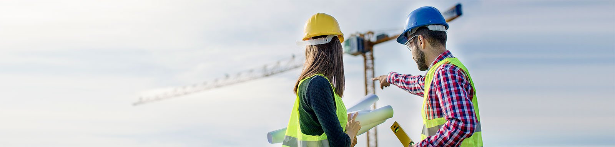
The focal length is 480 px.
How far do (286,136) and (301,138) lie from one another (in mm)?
229

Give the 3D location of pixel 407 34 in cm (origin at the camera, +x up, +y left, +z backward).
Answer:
(28, -72, -350)

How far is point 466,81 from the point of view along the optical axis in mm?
2893

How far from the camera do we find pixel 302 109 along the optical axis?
313 cm

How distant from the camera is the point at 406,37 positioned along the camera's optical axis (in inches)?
139

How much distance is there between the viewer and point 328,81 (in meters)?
3.07

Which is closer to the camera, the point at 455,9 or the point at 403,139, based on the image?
the point at 403,139

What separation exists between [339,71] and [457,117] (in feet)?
2.76

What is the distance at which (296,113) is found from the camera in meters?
3.28

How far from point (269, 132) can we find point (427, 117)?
1264 millimetres

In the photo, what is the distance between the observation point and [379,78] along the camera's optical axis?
423 centimetres

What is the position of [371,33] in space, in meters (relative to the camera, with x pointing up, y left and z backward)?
(3.59, -5.75, -43.53)

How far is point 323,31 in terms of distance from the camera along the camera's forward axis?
338 cm

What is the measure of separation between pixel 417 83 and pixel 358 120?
0.55 metres

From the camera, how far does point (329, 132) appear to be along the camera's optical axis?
296 centimetres

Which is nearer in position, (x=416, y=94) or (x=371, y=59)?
(x=416, y=94)

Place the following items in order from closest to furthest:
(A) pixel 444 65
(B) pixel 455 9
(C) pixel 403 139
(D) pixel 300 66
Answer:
(A) pixel 444 65 < (C) pixel 403 139 < (B) pixel 455 9 < (D) pixel 300 66

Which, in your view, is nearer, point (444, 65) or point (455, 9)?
point (444, 65)

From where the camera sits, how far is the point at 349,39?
41.2 meters

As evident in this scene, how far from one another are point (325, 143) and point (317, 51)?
62cm

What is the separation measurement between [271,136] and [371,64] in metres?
39.0

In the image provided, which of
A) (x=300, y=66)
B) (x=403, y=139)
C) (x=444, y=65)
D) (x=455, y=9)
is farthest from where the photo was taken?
(x=300, y=66)

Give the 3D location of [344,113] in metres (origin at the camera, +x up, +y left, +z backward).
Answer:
(-0.27, -0.25, -3.25)
